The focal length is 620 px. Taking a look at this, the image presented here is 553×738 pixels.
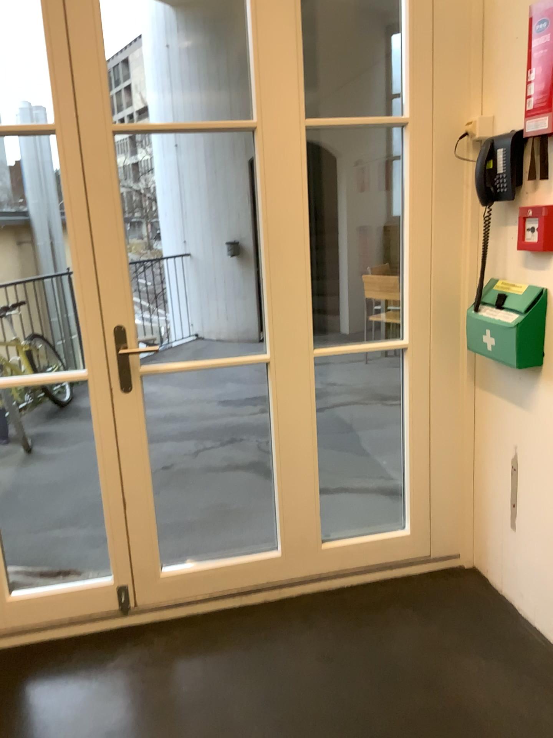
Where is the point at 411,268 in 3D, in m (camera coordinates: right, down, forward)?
(0.49, -0.33, 2.22)

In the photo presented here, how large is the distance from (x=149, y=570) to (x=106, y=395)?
68 cm

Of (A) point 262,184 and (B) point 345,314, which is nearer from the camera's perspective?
(A) point 262,184

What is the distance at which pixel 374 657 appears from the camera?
2.03 m

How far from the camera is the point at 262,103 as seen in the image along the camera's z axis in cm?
201

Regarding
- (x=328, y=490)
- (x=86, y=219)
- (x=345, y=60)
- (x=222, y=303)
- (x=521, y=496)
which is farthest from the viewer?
(x=222, y=303)

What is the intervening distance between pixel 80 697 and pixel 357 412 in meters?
2.24

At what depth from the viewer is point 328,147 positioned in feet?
13.2

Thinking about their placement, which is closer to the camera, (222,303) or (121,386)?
(121,386)

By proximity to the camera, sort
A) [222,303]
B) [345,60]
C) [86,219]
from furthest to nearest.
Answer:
1. [222,303]
2. [345,60]
3. [86,219]

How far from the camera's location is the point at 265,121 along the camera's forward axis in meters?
2.02

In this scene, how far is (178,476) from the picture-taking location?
3.53 m

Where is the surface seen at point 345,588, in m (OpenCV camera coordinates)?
(0.28, 0.89, 2.41)

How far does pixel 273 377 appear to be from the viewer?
2211 mm

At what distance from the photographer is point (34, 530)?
291 centimetres

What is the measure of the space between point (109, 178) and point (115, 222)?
0.44 ft

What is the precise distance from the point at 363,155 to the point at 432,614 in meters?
2.30

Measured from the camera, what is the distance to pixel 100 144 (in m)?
1.92

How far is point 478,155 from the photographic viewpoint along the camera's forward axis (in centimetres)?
202

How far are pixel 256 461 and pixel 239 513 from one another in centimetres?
65

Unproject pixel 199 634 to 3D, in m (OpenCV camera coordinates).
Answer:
(-0.27, 0.98, 2.20)

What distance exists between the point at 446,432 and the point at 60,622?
5.24 ft
